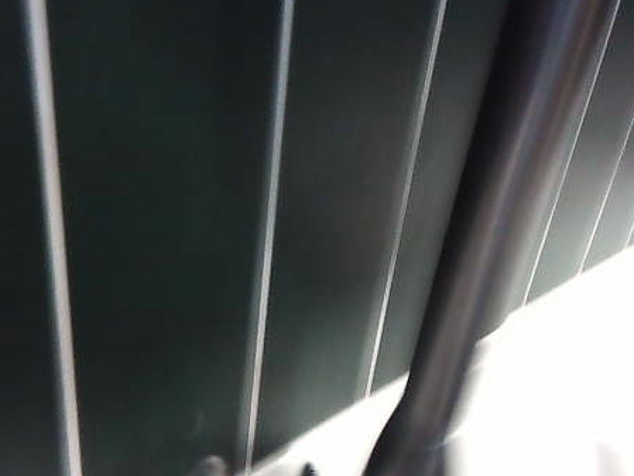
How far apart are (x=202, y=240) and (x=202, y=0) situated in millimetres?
79

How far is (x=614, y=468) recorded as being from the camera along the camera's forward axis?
1.335 feet

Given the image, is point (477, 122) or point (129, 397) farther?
point (129, 397)

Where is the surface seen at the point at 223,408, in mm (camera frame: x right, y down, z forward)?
(-39, 71, 268)

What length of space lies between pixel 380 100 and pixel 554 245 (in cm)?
24.5

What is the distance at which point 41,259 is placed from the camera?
0.598 ft

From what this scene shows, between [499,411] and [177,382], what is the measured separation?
0.274 meters

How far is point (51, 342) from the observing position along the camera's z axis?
0.196m

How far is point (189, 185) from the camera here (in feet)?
0.675

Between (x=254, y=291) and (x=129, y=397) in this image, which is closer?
(x=129, y=397)

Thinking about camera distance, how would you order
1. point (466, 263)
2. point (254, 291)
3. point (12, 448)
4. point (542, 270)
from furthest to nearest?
point (542, 270) → point (254, 291) → point (12, 448) → point (466, 263)

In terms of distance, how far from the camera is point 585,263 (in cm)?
50.4

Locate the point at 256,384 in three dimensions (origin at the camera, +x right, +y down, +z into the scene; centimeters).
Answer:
(-2.6, 6.3, 27.6)

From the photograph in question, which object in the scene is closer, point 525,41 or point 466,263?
point 525,41

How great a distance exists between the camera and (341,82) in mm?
234

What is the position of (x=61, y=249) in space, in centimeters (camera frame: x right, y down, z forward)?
(-7.3, 0.3, 18.5)

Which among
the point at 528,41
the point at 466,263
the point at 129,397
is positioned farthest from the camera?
the point at 129,397

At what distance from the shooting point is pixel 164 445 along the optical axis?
0.252 m

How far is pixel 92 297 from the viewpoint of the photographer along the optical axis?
19.9cm

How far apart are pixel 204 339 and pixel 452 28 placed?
0.529ft

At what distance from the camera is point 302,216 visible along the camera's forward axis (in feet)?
0.822

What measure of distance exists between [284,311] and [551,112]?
14.9cm

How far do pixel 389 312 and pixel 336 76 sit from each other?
0.142m
